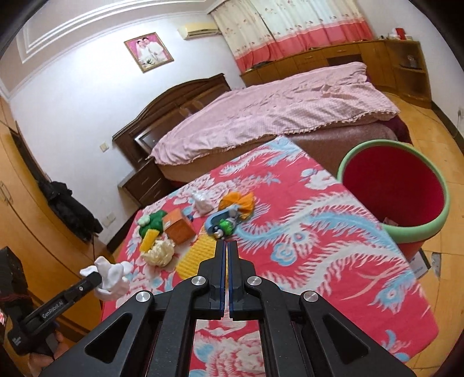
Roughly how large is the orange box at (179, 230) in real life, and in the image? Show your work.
True size ~ 6.3 cm
Edges: (167, 213), (187, 240)
Apparent size = sqrt((187 - 167)**2 + (240 - 213)**2) = 34 px
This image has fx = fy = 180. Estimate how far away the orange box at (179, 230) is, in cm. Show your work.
Distance from the camera = focal length * true size / apparent size = 180 * 6.3 / 34 = 33.4 cm
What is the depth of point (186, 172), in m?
1.438
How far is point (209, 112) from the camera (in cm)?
184.6
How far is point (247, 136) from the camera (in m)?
0.871
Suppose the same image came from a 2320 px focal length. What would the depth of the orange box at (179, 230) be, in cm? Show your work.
Distance from the camera = focal length * true size / apparent size = 2320 * 6.3 / 34 = 429.9 cm
